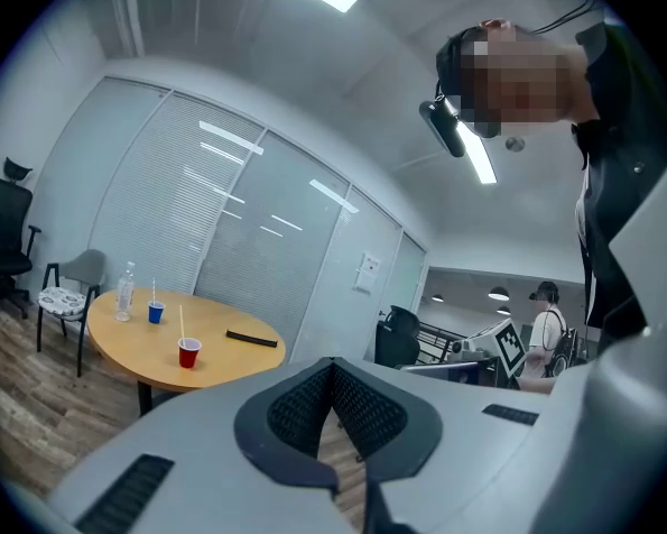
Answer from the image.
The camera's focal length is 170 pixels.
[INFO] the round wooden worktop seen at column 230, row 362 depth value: 1.7 ft
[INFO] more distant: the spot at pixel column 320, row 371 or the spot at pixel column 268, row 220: the spot at pixel column 268, row 220
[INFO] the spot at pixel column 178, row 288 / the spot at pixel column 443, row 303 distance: 23.0 ft
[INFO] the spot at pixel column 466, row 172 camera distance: 6.6 ft
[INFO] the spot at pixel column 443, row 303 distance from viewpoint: 18.1 ft
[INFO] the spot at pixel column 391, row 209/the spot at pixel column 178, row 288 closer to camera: the spot at pixel column 178, row 288
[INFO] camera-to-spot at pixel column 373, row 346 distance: 7.8 ft
